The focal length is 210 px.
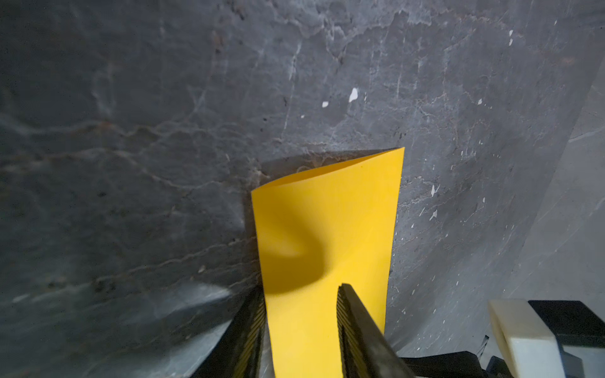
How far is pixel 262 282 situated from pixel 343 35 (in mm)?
103

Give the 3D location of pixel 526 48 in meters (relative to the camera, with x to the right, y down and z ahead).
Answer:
(0.201, -0.109, 0.188)

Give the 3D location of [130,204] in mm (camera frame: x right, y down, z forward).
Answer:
(-50, 7, 61)

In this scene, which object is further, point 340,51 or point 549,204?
point 549,204

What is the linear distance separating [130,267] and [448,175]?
201 mm

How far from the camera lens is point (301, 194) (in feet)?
0.293

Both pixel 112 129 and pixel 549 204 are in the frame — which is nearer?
pixel 112 129

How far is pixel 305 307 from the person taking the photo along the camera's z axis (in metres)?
0.110

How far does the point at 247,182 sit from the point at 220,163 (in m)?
0.012

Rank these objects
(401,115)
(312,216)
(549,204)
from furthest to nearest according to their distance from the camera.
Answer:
(549,204) → (401,115) → (312,216)

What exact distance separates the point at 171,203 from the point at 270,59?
0.055 meters

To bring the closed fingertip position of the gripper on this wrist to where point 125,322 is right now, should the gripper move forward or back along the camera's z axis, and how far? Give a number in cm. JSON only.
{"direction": "back", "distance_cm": 2.5}

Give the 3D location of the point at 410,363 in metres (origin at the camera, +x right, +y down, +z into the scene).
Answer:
(0.093, 0.146, 0.179)

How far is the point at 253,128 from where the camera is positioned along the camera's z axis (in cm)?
7.5

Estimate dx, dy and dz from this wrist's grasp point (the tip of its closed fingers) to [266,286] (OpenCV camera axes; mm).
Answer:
(-15, -6, 0)

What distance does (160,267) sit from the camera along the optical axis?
0.070 meters

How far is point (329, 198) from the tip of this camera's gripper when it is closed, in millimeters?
45

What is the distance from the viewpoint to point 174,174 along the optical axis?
0.065m

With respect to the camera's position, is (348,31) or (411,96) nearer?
(348,31)

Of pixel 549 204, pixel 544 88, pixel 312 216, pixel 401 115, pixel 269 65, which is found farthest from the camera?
pixel 549 204

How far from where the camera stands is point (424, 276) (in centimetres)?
19.8

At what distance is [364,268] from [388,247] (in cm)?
2.4

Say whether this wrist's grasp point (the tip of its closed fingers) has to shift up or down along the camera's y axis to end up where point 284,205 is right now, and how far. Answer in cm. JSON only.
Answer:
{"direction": "up", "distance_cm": 4.1}

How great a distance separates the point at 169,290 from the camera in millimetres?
74

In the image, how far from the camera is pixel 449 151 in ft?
0.521

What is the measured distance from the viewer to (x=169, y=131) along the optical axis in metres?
0.062

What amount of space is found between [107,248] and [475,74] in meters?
0.219
